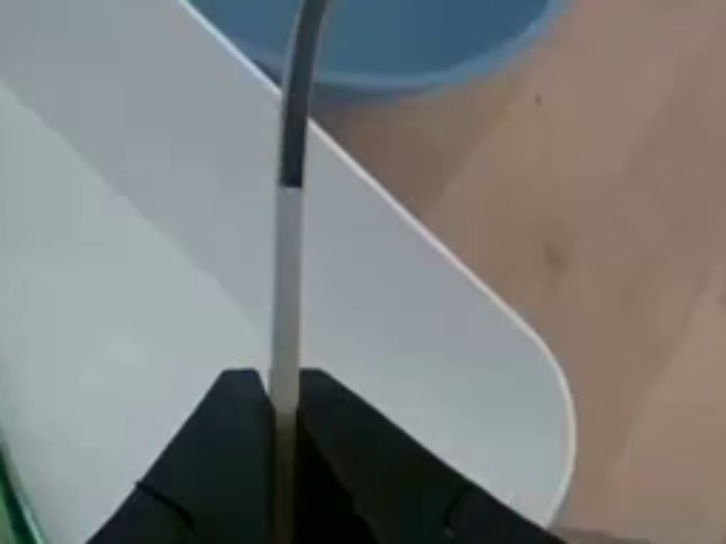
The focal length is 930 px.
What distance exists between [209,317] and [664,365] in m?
0.157

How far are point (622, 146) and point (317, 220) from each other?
0.170 metres

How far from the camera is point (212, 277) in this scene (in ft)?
0.773

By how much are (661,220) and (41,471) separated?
22.1 cm

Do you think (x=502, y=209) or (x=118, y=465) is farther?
(x=502, y=209)

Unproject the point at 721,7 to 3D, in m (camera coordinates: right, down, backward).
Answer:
(0.129, -0.098, -0.369)

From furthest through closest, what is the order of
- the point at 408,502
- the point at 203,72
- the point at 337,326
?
the point at 337,326 > the point at 203,72 > the point at 408,502

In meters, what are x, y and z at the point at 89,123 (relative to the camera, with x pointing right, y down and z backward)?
(-0.067, -0.036, -0.218)

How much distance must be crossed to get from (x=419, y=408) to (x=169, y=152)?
0.080 m

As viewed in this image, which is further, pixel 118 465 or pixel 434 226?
pixel 434 226

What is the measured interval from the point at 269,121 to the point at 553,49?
0.563ft

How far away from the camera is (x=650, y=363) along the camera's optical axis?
1.038 ft

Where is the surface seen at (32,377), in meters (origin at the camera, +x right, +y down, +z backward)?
(-0.080, 0.026, -0.214)

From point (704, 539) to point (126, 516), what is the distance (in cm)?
27.8

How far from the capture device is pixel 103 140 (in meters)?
0.220

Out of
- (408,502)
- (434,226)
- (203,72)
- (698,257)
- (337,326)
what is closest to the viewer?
(408,502)

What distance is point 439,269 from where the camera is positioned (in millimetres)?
185

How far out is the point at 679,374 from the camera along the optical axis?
0.321 meters

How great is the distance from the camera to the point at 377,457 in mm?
83

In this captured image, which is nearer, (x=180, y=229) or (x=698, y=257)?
(x=180, y=229)

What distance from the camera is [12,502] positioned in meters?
0.205

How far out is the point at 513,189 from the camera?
0.305 metres

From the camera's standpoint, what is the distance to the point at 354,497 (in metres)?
0.075
